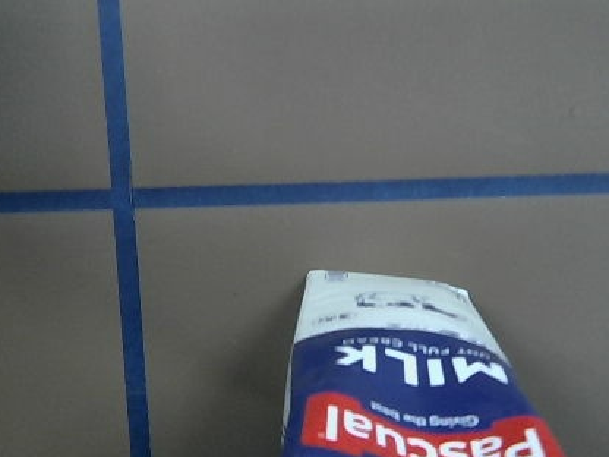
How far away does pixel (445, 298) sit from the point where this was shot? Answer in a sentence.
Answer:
The estimated depth of pixel (445, 298) from the camera is 263 mm.
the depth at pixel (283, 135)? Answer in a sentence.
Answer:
The estimated depth of pixel (283, 135) from the camera is 303 mm.
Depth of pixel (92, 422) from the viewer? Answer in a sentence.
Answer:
The estimated depth of pixel (92, 422) from the camera is 329 mm.
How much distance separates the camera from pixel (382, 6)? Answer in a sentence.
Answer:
Pixel (382, 6) is at a depth of 292 mm.
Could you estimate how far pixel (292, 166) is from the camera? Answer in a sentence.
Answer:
Pixel (292, 166) sits 305 mm from the camera.
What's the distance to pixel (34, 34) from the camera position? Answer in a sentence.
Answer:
The camera's distance to pixel (34, 34) comes out to 303 mm.
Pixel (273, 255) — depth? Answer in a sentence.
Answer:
Measured from the camera, pixel (273, 255) is 312 mm away.
